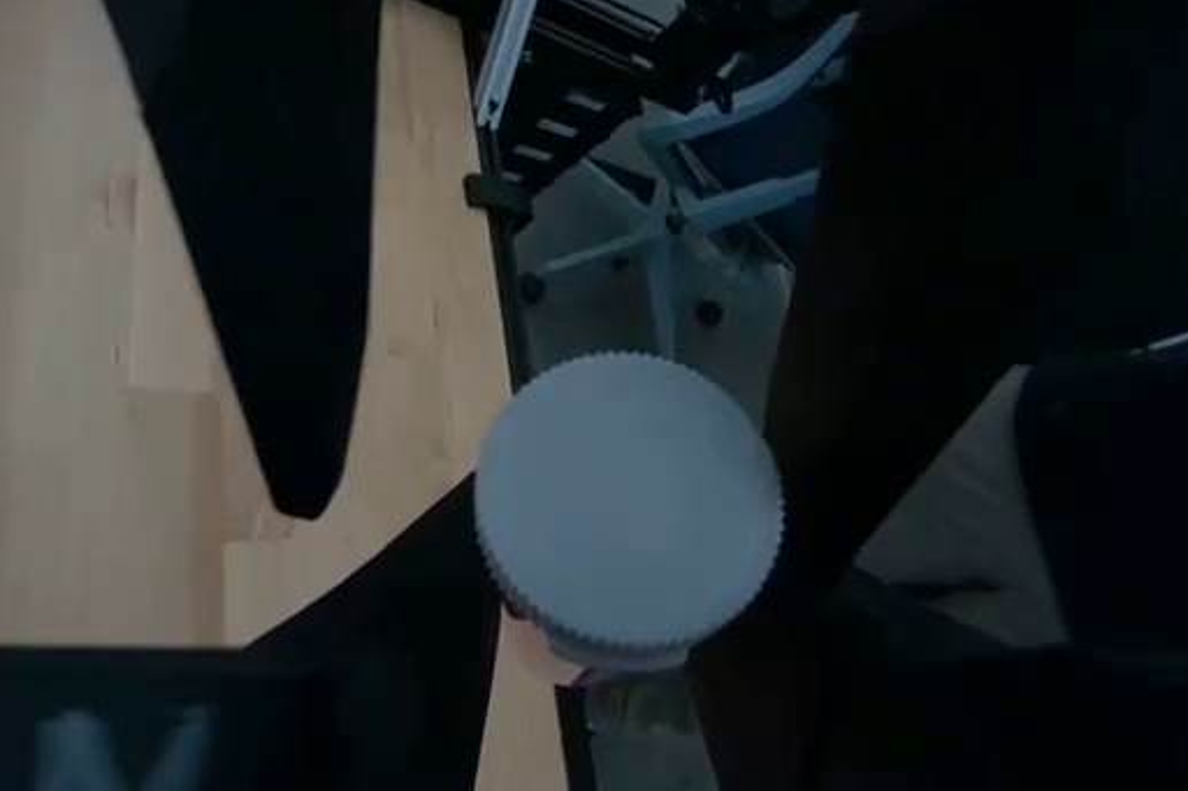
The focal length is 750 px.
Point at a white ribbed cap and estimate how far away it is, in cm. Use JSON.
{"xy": [627, 481], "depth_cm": 7.0}
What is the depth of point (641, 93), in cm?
76.3
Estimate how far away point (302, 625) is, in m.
0.064
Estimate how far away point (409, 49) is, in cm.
59.2
